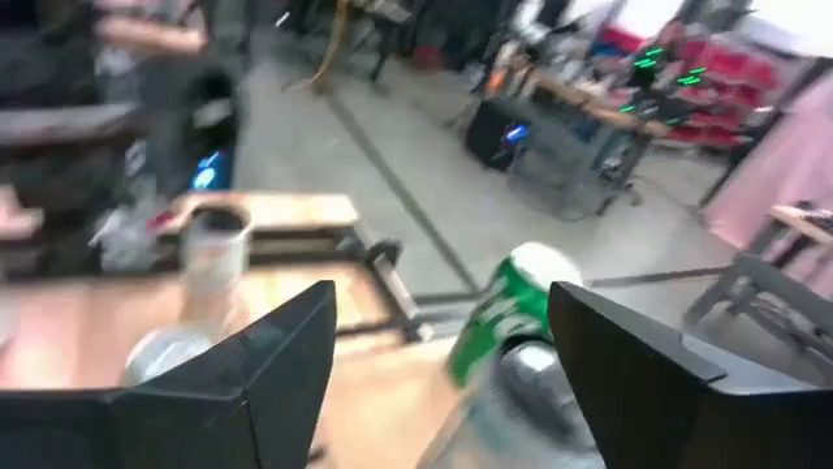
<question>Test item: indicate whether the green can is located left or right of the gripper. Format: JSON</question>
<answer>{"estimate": "right"}</answer>
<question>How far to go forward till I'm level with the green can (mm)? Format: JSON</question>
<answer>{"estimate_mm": 156}</answer>
